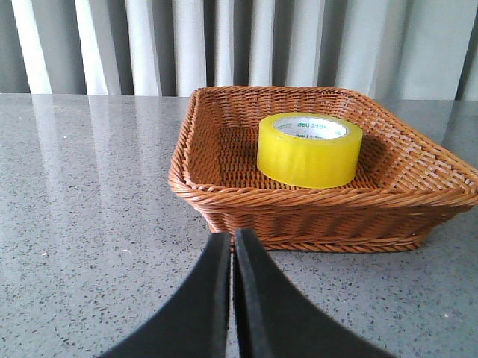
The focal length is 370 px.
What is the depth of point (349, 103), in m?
0.538
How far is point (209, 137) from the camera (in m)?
0.446
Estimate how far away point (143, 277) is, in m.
0.265
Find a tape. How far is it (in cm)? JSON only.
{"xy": [306, 149], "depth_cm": 35.3}
